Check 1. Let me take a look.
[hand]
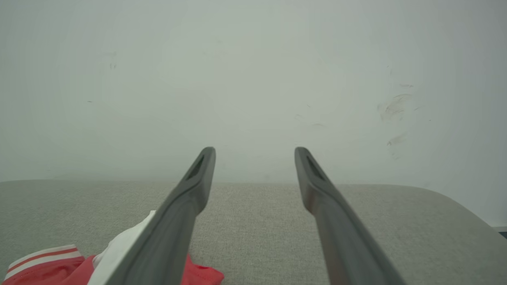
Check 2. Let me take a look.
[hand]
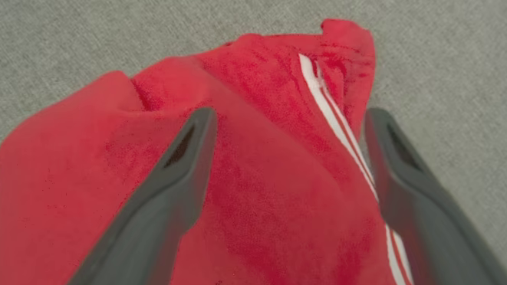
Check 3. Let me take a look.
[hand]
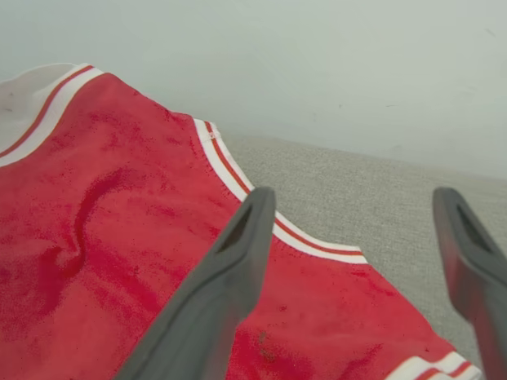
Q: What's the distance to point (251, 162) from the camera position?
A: approx. 375 millimetres
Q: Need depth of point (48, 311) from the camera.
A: approx. 234 millimetres
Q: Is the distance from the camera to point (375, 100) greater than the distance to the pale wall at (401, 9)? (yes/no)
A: yes
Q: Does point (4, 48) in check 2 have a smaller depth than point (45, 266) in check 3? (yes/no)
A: yes
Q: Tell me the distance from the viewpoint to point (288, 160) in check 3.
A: approx. 381 millimetres
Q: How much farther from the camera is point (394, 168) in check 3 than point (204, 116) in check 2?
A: 260 millimetres
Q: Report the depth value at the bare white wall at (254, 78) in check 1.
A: approx. 509 millimetres
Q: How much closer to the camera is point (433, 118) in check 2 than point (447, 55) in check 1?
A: 243 millimetres
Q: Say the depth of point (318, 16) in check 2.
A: approx. 199 millimetres
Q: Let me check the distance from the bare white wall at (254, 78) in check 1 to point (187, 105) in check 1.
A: approx. 200 millimetres
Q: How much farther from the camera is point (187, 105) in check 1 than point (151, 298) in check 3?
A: 319 millimetres
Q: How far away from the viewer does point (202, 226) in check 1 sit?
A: approx. 288 millimetres
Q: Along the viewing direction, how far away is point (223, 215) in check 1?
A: approx. 309 millimetres
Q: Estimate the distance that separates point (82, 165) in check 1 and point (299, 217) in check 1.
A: approx. 736 millimetres
